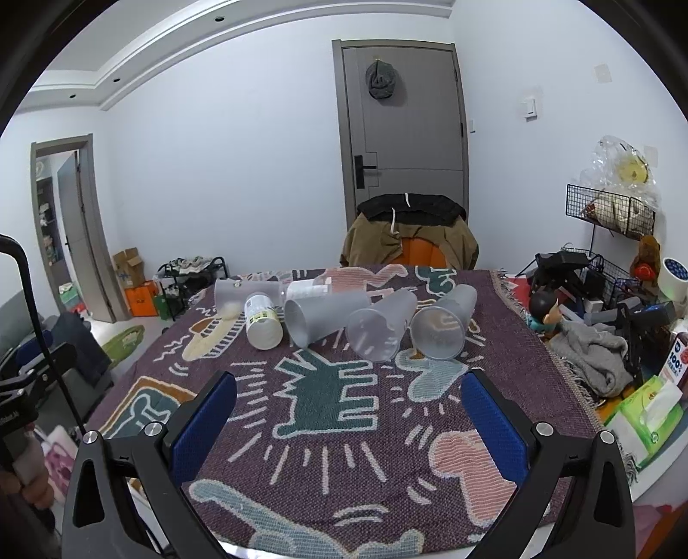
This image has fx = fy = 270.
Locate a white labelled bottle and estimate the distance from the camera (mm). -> (262, 320), 425 millimeters
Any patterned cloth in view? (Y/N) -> Y
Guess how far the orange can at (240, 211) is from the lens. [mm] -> I don't see the orange can anywhere in the frame.
